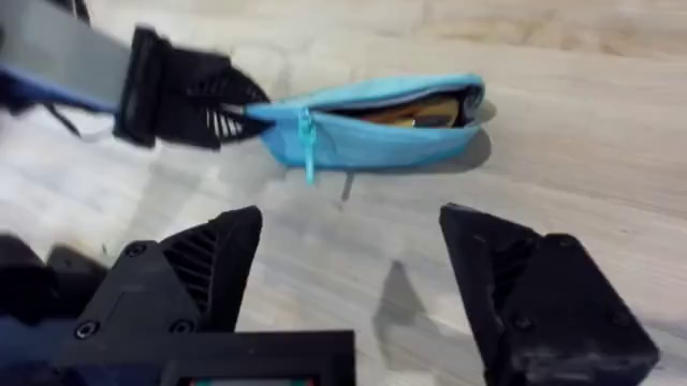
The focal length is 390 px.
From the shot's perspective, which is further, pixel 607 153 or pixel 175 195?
pixel 175 195

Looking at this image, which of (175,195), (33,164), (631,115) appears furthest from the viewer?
(33,164)

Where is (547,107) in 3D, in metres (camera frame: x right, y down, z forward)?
(0.186, -0.075, 0.367)

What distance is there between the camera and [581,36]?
0.374 meters

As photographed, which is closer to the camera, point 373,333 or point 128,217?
point 373,333

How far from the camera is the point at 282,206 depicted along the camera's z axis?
438 millimetres

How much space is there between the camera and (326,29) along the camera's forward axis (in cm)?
48.8

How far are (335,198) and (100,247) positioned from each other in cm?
33.6

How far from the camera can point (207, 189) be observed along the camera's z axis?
0.483 m

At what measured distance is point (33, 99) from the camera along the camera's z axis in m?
0.314

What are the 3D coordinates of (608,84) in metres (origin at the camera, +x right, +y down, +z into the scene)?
(0.234, -0.093, 0.354)

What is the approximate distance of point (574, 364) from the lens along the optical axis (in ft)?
0.320

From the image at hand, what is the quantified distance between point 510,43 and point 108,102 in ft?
1.228

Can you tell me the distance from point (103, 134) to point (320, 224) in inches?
15.37

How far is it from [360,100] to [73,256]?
0.451 meters

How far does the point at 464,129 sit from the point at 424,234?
105mm

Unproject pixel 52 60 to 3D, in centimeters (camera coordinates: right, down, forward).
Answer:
(-21.4, -9.2, 28.3)

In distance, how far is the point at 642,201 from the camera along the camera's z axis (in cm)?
32.0

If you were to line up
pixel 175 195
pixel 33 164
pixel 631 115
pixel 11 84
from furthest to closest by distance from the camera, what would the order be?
pixel 33 164 → pixel 175 195 → pixel 631 115 → pixel 11 84

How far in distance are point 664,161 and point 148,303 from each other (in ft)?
1.258

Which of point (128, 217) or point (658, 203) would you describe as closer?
point (658, 203)

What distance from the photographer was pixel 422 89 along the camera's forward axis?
325mm

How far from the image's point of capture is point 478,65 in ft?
1.321
